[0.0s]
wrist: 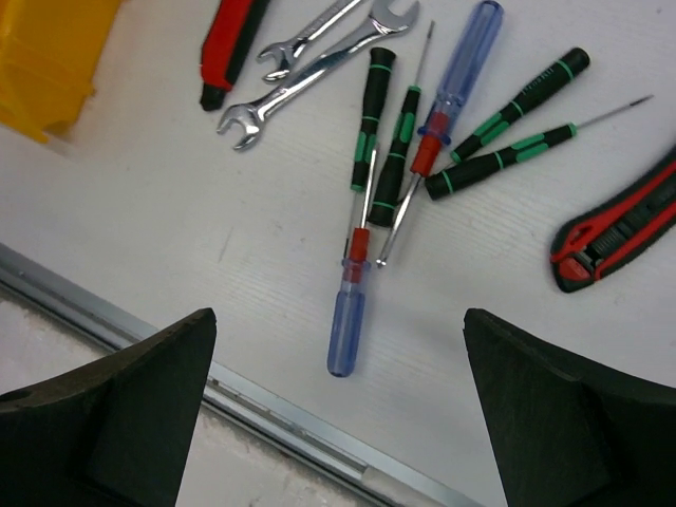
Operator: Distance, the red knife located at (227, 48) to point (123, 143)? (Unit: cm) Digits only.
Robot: 12.3
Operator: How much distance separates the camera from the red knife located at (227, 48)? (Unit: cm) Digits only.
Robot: 30.7
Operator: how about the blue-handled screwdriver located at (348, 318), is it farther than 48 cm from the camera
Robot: No
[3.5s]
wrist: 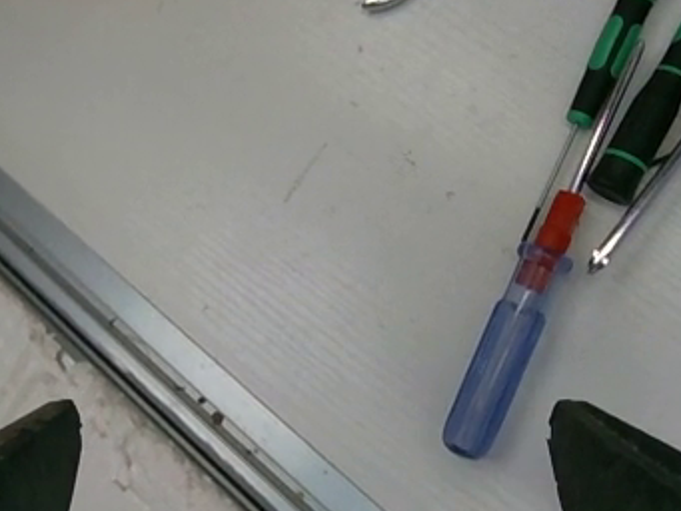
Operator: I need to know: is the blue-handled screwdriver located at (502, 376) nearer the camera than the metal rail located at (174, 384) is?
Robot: Yes
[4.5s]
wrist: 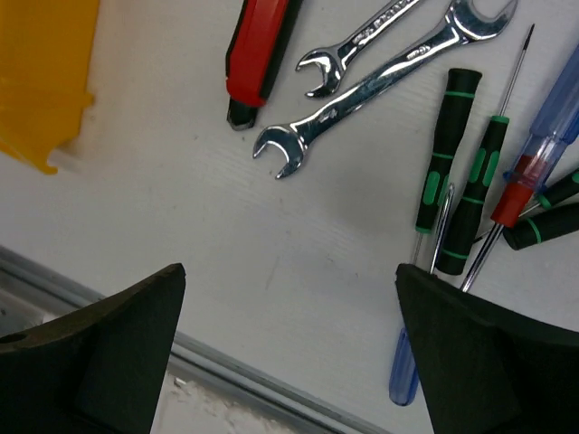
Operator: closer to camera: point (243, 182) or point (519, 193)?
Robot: point (519, 193)
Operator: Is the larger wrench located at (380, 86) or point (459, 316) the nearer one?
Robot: point (459, 316)
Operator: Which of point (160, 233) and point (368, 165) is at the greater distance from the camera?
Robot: point (160, 233)
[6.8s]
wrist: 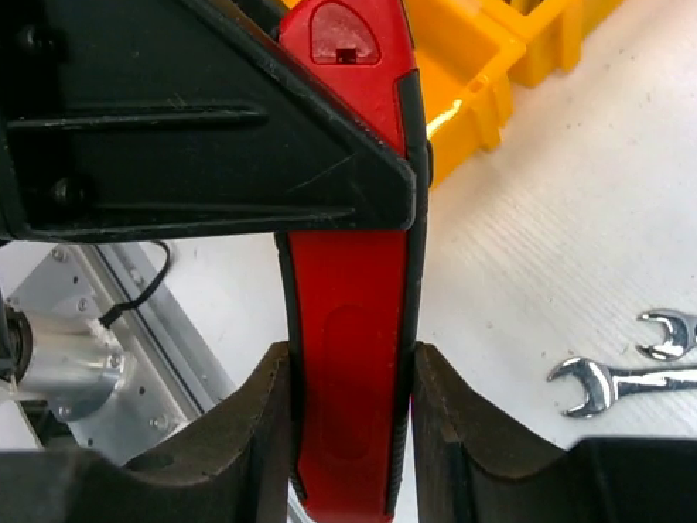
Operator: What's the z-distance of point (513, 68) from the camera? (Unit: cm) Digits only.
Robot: 35.3
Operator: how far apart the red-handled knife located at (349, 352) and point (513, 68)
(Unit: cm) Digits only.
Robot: 28.7
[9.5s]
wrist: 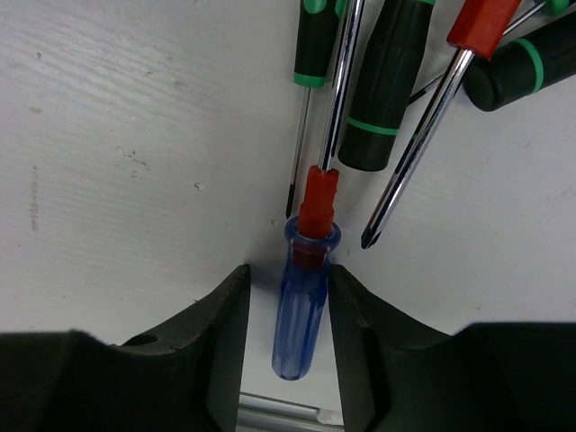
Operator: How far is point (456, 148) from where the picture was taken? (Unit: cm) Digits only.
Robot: 12.4
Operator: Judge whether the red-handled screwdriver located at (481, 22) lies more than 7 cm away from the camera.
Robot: Yes
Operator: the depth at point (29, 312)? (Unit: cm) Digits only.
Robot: 16.1
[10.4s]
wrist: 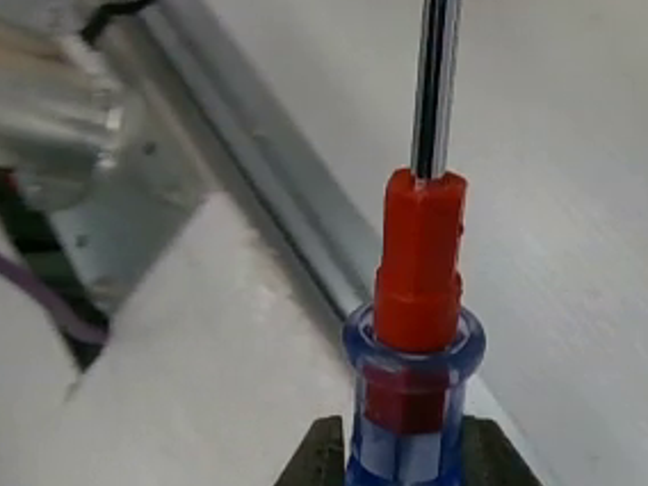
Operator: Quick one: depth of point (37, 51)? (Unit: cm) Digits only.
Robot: 39.4
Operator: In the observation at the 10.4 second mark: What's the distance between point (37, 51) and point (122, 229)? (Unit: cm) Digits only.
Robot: 8.3
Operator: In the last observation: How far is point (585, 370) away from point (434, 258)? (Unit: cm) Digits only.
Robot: 18.4
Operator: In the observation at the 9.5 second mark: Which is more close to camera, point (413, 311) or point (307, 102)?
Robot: point (307, 102)
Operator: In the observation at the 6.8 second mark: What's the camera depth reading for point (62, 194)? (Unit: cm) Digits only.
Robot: 11.4
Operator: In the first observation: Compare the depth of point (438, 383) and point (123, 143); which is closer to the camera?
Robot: point (438, 383)
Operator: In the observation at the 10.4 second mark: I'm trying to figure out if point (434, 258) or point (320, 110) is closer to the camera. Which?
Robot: point (434, 258)
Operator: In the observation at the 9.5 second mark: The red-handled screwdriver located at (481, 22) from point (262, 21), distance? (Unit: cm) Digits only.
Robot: 6.0
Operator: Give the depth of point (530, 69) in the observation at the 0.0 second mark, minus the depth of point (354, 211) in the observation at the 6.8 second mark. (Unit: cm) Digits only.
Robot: 15.8
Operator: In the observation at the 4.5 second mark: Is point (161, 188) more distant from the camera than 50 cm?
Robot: No
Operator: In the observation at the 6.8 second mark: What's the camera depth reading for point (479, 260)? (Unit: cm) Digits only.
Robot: 35.7
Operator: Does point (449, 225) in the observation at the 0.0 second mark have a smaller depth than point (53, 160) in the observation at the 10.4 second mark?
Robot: Yes
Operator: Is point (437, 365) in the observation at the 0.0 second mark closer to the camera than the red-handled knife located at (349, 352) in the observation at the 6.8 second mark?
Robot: No
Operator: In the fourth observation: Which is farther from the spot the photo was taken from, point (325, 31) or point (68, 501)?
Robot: point (325, 31)
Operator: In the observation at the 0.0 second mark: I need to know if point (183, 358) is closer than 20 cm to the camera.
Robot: Yes
